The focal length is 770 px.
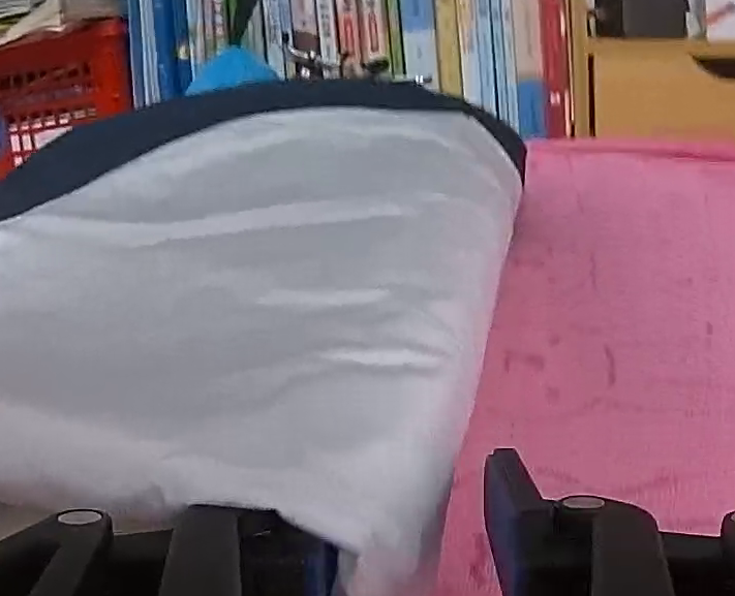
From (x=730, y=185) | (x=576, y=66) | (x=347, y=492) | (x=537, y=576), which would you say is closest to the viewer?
(x=537, y=576)

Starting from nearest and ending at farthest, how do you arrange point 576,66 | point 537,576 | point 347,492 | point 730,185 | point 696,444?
point 537,576
point 347,492
point 696,444
point 730,185
point 576,66

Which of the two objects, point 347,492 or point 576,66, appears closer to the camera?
point 347,492

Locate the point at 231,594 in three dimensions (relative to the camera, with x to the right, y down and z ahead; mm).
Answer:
(-14, 31, 76)

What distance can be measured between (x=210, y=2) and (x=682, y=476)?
20.89 inches

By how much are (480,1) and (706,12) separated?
0.18m

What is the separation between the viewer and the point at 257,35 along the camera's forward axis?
604 mm

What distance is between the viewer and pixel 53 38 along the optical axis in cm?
59.2

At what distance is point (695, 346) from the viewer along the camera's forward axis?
10.68 inches

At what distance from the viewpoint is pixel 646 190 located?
464 millimetres

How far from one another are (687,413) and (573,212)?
0.734 ft

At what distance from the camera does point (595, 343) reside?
28.4 centimetres

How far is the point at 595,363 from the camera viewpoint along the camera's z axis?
0.879ft

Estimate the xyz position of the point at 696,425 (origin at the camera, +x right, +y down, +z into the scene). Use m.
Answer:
(0.101, 0.040, 0.224)

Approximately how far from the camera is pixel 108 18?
58.5 centimetres

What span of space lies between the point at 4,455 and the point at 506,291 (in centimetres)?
24.4

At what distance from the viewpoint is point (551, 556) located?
94 mm

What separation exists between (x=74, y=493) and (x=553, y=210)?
1.193ft

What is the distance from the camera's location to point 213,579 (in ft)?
0.26

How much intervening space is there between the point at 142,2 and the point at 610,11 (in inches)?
14.68

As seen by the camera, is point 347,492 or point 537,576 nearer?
point 537,576

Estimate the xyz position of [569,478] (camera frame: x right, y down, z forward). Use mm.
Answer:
(56, 51, 208)

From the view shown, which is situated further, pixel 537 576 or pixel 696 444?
pixel 696 444
